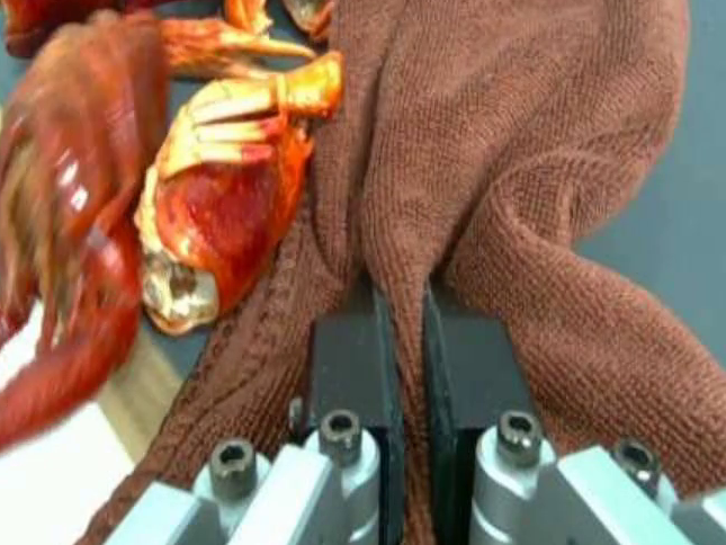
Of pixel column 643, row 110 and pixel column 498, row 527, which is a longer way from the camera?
pixel column 643, row 110

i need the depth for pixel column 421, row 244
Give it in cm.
approximately 13 centimeters

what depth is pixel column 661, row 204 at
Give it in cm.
approximately 18 centimeters

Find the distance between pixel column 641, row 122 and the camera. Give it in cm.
approximately 15 centimeters

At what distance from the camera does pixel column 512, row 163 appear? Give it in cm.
approximately 14 centimeters

